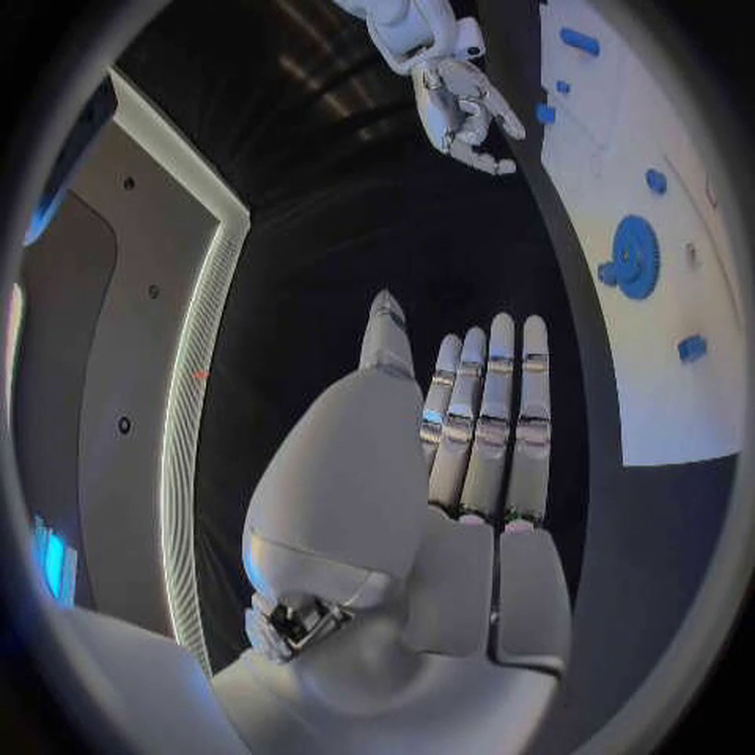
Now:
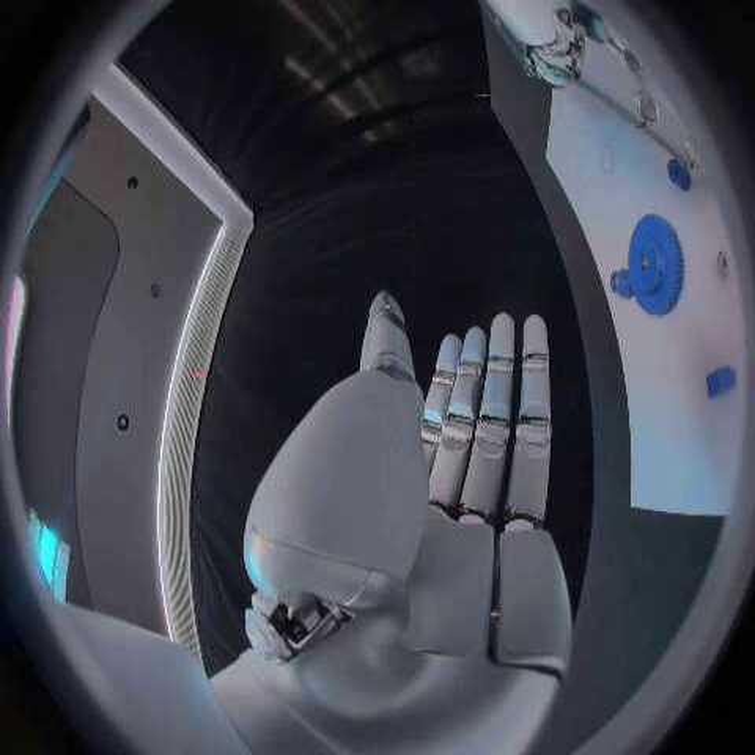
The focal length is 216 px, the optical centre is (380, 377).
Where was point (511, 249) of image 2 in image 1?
[507, 246]
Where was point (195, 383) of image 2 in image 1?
[195, 383]
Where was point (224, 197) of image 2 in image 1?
[220, 197]
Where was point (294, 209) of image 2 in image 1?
[292, 208]
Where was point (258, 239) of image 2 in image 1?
[256, 238]
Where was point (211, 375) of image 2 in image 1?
[212, 374]
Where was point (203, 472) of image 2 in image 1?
[205, 472]
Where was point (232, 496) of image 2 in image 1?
[235, 494]
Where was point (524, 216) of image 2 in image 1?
[520, 213]
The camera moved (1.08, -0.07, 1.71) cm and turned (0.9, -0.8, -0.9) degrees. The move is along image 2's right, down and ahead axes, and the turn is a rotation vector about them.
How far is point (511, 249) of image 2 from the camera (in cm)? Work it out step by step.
Same point in image 1: (507, 246)
Lens distortion: too large to triangulate
Estimated depth ≈ 53.3 cm
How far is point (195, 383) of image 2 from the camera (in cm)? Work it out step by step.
Same point in image 1: (195, 383)
Lens distortion: too large to triangulate
Estimated depth ≈ 99.5 cm
